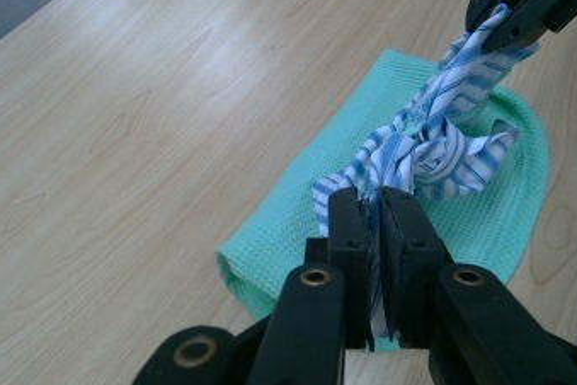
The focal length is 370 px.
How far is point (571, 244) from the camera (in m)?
0.176
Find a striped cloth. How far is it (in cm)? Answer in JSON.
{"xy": [439, 166], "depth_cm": 15.0}
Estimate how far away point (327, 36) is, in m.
0.271
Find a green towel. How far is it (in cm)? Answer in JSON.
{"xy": [484, 222], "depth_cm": 18.5}
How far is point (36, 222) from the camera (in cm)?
22.8
